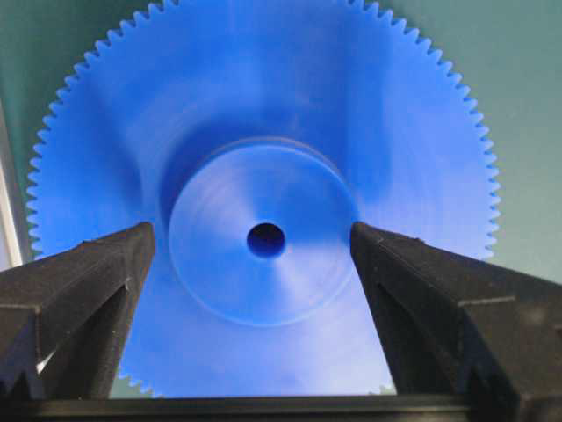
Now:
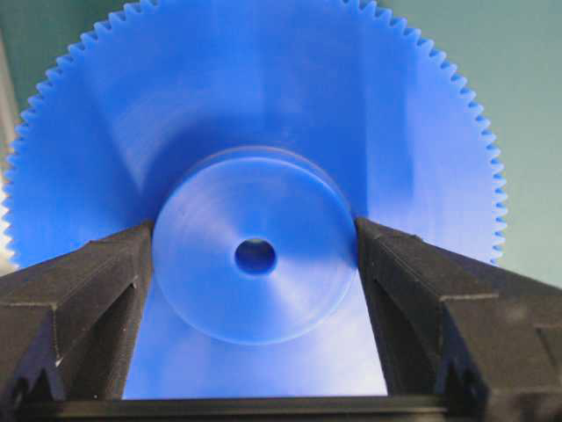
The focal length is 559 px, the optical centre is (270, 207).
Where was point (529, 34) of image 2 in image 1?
out of view
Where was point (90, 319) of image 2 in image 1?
on the gripper
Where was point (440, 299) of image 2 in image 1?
on the gripper
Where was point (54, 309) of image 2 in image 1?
on the gripper
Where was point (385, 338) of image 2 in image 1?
on the gripper
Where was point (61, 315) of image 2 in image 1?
on the gripper
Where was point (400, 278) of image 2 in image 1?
on the gripper
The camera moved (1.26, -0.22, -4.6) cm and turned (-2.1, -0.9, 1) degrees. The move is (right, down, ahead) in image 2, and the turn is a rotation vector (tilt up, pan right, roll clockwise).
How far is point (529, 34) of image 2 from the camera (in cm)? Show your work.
In image 1: out of view, so can't triangulate
Depth ≈ 21.8 cm
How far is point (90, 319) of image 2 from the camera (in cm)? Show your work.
In image 1: it moves with the camera, so can't triangulate
Depth ≈ 11.4 cm
